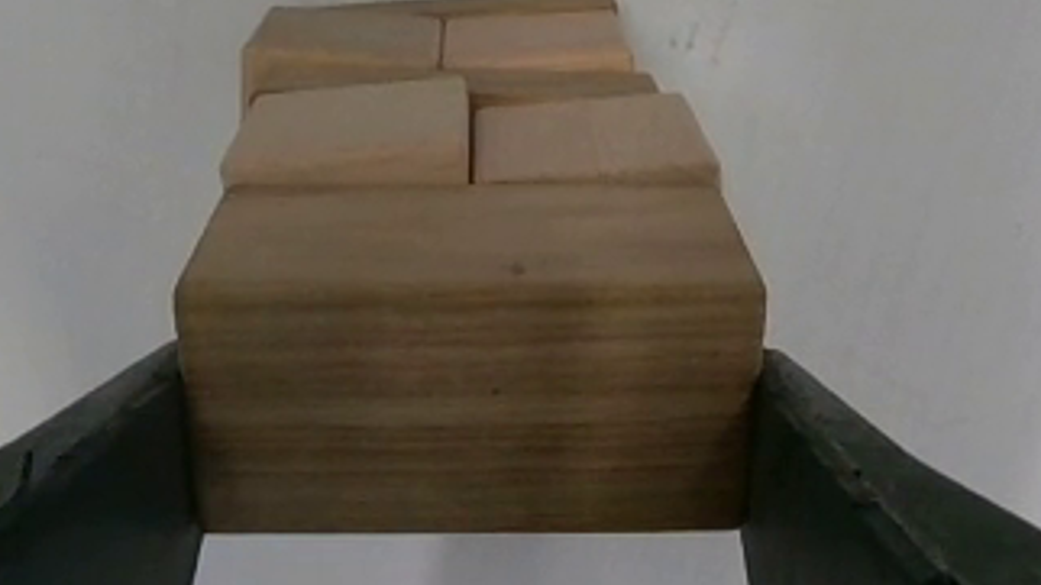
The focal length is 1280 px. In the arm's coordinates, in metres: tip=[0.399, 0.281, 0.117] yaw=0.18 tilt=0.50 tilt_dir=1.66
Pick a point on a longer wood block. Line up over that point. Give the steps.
Longer wood block: pixel (470, 353)
Where the gripper would land: (475, 373)
Gap right in the image ≈ 0.000 m
Gap up in the image ≈ 0.012 m
Image right, in the arm's axes = (cos(yaw), sin(yaw)) = (cos(0.18), sin(0.18)) = (0.984, 0.179)
Image up, in the arm's axes = (-sin(yaw), cos(yaw)) = (-0.179, 0.984)
Move = gap right * image right + gap up * image up = 0.000 * (0.984, 0.179) + 0.012 * (-0.179, 0.984) = (-0.002, 0.012) m
Target = tip + move = (0.399, 0.281) + (-0.002, 0.012) = (0.397, 0.293) m
Distance to move = sqrt((-0.002)^2 + 0.012^2) = 0.012 m
Lined up already (within 0.02 m)? 0.012 < 0.02, so yes
